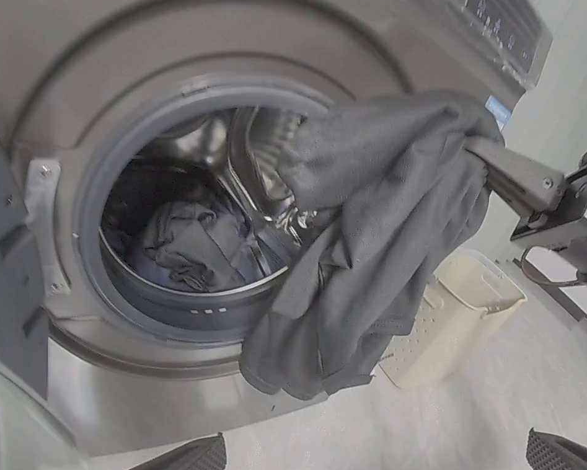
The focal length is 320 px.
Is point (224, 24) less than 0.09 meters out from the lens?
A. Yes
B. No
B.
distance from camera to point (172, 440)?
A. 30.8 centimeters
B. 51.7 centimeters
B.
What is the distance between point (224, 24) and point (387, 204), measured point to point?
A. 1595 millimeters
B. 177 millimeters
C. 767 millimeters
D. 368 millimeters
B.
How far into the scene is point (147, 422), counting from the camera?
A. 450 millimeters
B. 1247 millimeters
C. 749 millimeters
A.
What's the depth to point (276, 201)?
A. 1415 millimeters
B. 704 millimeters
B.
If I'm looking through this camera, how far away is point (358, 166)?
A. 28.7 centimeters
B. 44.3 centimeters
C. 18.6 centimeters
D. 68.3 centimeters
C.
